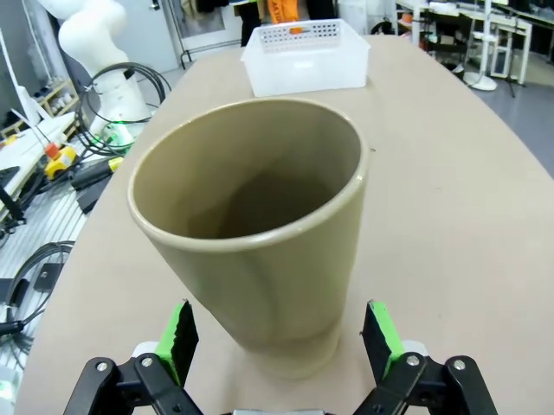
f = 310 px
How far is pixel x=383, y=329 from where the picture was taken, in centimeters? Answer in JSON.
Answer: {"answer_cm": 11}
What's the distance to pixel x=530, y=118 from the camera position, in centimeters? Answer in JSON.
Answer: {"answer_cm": 189}
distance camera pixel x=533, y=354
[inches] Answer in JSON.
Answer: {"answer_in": 6}
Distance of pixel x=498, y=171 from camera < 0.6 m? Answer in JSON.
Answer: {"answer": true}
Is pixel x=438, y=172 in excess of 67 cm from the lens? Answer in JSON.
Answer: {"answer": false}
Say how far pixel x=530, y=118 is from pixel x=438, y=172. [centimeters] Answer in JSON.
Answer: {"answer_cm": 258}
